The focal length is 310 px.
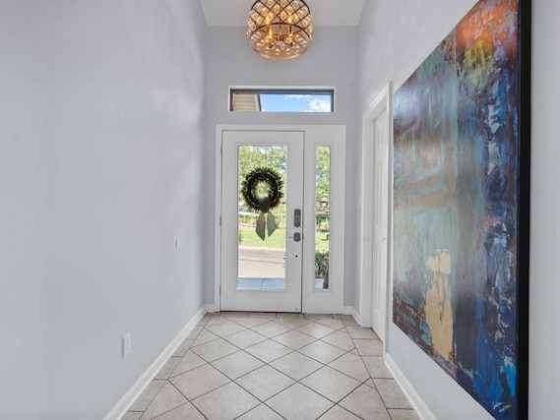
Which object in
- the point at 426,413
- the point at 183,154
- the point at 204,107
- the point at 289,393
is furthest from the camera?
the point at 204,107

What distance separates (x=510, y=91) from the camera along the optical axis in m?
1.03

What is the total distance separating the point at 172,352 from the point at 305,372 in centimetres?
112

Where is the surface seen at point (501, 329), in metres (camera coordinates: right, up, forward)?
(0.78, -0.42, 1.08)

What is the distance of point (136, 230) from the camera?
78.0 inches

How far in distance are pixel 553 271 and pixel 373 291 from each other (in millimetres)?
2338

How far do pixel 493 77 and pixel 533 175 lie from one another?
0.40 meters

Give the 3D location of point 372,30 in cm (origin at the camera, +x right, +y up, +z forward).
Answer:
(88, 170, 292)

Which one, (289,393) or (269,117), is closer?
(289,393)

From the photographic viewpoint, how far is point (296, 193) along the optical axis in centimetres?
357

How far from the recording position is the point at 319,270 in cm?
360

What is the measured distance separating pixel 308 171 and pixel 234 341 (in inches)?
76.8

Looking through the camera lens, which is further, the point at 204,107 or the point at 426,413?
the point at 204,107

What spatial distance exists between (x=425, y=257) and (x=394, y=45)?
1603 mm

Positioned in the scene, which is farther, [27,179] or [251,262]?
[251,262]

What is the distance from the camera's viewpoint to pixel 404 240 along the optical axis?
2.00 meters

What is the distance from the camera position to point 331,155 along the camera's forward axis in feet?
11.7

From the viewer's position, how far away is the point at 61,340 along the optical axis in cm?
134

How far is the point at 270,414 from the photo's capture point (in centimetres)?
180

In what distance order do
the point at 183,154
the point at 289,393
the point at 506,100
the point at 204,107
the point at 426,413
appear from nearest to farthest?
1. the point at 506,100
2. the point at 426,413
3. the point at 289,393
4. the point at 183,154
5. the point at 204,107

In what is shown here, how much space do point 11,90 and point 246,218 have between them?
8.58 ft

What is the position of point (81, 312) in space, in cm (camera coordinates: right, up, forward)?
(-94, -48, 147)

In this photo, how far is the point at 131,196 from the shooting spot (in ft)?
6.31
